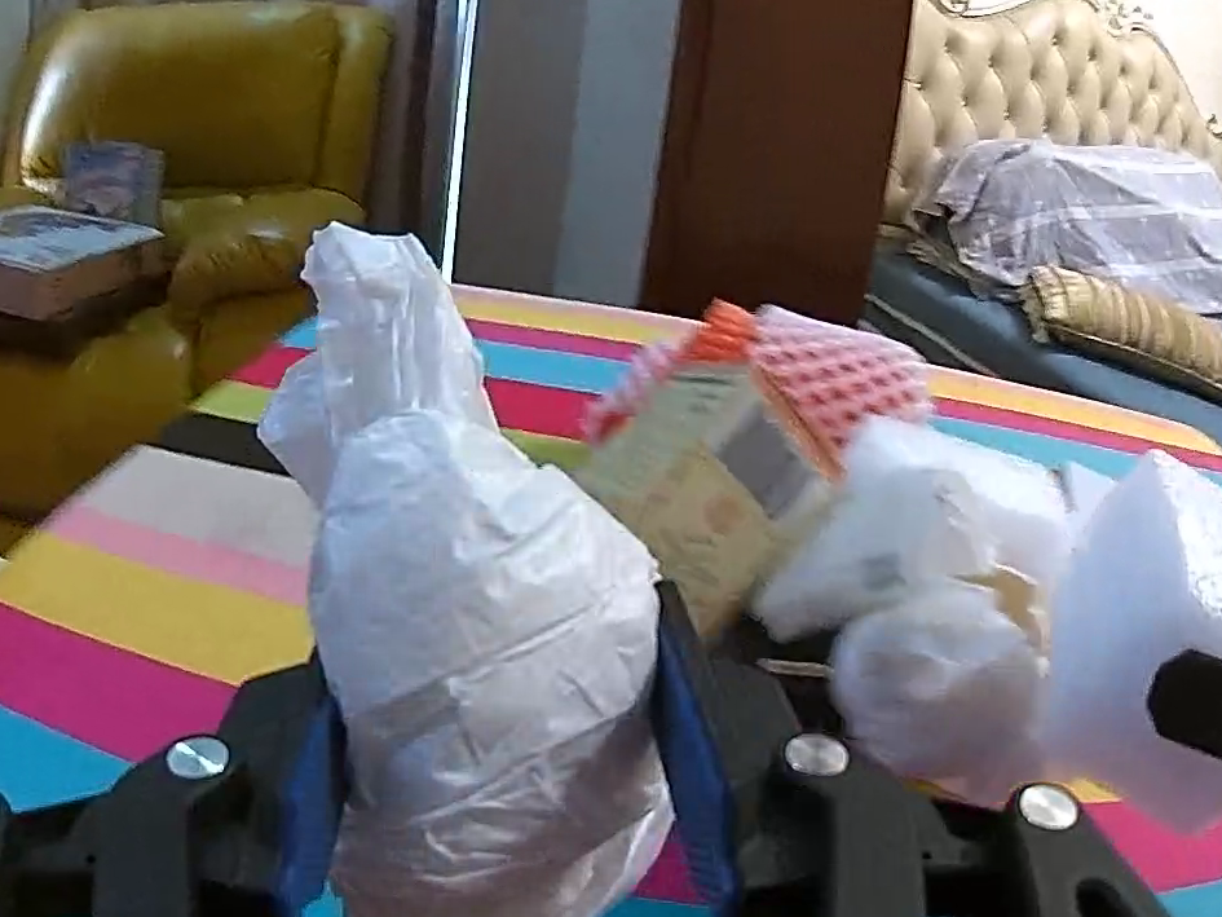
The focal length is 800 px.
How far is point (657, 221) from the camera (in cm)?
86.2
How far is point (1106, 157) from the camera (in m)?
1.564
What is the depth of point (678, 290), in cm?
88.5
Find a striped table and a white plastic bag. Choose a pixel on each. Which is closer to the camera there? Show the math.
Striped table: at (100, 596), depth ≈ 26.4 cm
White plastic bag: at (488, 661), depth ≈ 9.0 cm
Compare the depths: 9.0 < 26.4
Closer: white plastic bag
